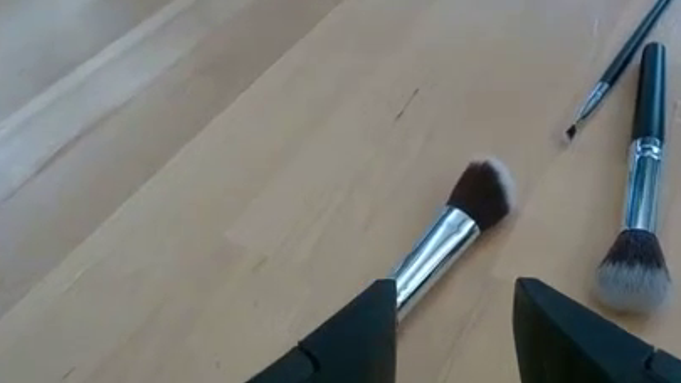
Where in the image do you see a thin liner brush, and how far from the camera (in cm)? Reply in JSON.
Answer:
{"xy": [624, 54], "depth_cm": 23.9}

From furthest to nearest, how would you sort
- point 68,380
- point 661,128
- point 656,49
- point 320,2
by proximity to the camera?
point 320,2
point 656,49
point 661,128
point 68,380

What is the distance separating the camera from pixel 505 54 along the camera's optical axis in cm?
25.1

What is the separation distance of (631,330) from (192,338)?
5.37 inches

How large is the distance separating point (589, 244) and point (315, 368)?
0.141 meters

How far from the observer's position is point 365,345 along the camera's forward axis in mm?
73

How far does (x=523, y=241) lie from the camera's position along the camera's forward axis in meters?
0.182

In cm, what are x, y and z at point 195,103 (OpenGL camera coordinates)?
(-6.5, 4.0, -25.7)

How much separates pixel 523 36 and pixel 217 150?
15.4 centimetres

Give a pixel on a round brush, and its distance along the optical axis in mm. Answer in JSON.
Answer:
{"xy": [448, 232], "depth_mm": 178}

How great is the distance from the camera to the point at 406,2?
0.292m

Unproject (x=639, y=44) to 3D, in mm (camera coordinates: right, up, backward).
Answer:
(139, 69, -243)

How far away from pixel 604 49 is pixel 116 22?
258 mm

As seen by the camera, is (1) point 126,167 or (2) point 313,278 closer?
(2) point 313,278

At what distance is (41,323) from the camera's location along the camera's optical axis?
189 mm

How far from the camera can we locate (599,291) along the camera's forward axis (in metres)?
0.161

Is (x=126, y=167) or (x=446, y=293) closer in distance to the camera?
(x=446, y=293)

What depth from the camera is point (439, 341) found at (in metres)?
0.163

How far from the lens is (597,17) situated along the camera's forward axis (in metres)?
0.262
